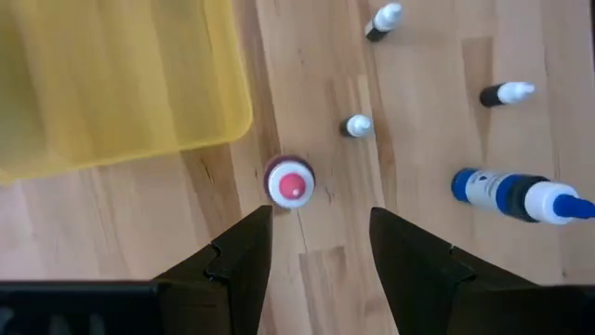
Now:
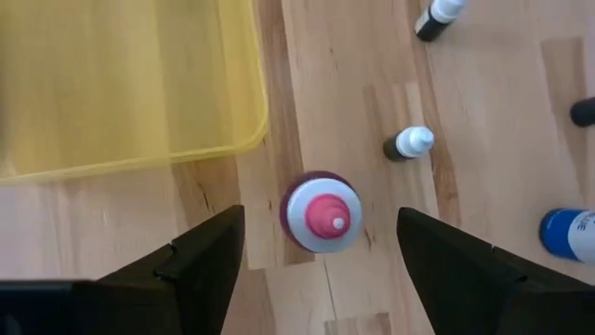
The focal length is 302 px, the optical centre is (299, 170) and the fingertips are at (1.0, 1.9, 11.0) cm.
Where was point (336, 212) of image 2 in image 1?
[300, 184]
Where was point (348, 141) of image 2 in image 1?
[313, 123]
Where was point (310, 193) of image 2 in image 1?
[282, 173]
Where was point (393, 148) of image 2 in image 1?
[345, 129]
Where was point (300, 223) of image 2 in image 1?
[277, 192]
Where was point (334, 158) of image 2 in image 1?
[302, 136]
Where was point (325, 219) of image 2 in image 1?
[294, 188]
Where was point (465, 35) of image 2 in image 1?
[404, 36]
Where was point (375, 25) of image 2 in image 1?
[333, 29]
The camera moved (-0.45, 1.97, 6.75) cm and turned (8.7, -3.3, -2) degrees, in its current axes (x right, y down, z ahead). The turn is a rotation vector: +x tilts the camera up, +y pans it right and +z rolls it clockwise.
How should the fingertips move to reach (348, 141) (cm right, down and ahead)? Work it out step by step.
Match in image 1: (313, 123)
Lens distortion: small
Corrected for the turn = (313, 123) rotated by (-8.7, 3.3, 2) degrees = (331, 170)
Disparity in y = 170 − 141 = 29 px
Pixels from centre = 170 − 170 = 0 px
Depth = (focal length × move down − pixels from centre × move ahead) ÷ disparity = (302 × 1.97 − 0 × 6.75) ÷ 29 = (594.94 − 0) ÷ 29 = 594.94 ÷ 29 = 20.5 cm
Right of the camera = (x − centre x) × depth ÷ focal length = (348 − 299) × 20.5 ÷ 302 = 3.3 cm
Down from the camera = (y − centre y) × depth ÷ focal length = (141 − 170) × 20.5 ÷ 302 = -2.0 cm
From the fingertips = (right, down, depth) − fingertips = (3.3, -2.0, 20.5) − (1.0, 1.9, 11.0) = (2.3, -3.9, 9.5) cm
Between the fingers? no
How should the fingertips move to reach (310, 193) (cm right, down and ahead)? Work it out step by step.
Match in image 1: (282, 173)
Lens distortion: small
Corrected for the turn = (282, 173) rotated by (-8.7, 3.3, 2) degrees = (298, 219)
Disparity in y = 219 − 193 = 26 px
Pixels from centre = 219 − 170 = 49 px
Depth = (focal length × move down − pixels from centre × move ahead) ÷ disparity = (302 × 1.97 − 49 × 6.75) ÷ 26 = (594.94 − 330.75) ÷ 26 = 264.19 ÷ 26 = 10.2 cm
Right of the camera = (x − centre x) × depth ÷ focal length = (310 − 299) × 10.2 ÷ 302 = 0.4 cm
Down from the camera = (y − centre y) × depth ÷ focal length = (193 − 170) × 10.2 ÷ 302 = 0.8 cm
From the fingertips = (right, down, depth) − fingertips = (0.4, 0.8, 10.2) − (1.0, 1.9, 11.0) = (-0.6, -1.1, -0.8) cm
Between the fingers? maybe
